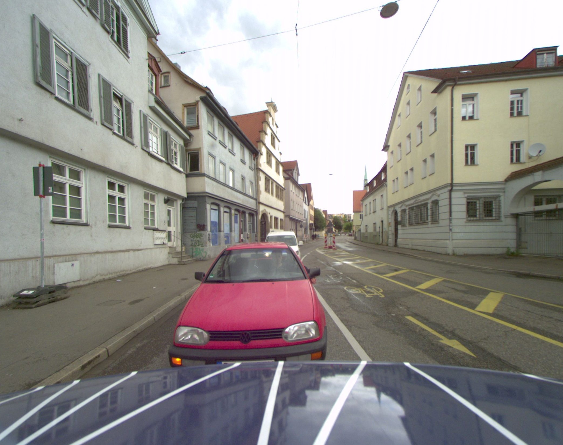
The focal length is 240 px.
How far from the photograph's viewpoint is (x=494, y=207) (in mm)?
15570

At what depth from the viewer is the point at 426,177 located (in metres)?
19.0

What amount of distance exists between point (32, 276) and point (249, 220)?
17349mm

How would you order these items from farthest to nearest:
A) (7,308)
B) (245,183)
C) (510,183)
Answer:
(245,183) → (510,183) → (7,308)

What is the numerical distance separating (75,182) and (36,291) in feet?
10.7

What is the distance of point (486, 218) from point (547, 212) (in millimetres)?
2858

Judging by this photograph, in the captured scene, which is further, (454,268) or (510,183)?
(510,183)

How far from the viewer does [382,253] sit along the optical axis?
1957 cm

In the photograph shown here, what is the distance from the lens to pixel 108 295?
643 cm

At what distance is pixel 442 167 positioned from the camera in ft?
53.9

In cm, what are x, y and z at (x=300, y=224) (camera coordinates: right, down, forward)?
(356, 53, 4679)

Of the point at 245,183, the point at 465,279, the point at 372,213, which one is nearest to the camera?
the point at 465,279

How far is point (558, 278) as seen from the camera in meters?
8.33

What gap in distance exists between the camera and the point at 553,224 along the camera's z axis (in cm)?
1487

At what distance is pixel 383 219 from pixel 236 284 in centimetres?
2824

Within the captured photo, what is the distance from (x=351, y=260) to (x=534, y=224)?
11373 mm

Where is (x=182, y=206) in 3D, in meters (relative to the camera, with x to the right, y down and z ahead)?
(-5.79, -0.92, 14.29)

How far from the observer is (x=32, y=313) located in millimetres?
4771

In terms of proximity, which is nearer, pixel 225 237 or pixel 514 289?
pixel 514 289

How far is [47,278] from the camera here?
19.1 ft

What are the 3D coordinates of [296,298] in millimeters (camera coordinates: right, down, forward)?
(178, 954, 3025)

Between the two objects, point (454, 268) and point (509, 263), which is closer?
point (454, 268)

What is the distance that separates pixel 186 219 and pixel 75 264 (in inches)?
316
